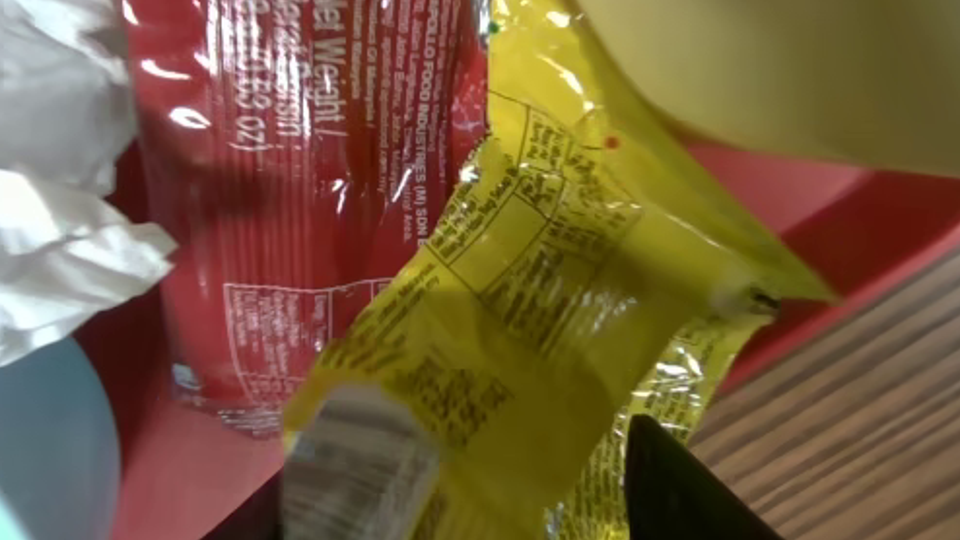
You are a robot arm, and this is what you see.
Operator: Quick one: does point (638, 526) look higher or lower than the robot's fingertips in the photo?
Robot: lower
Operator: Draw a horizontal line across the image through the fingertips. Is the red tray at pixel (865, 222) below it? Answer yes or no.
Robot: no
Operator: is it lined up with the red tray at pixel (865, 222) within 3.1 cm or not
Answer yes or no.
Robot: no
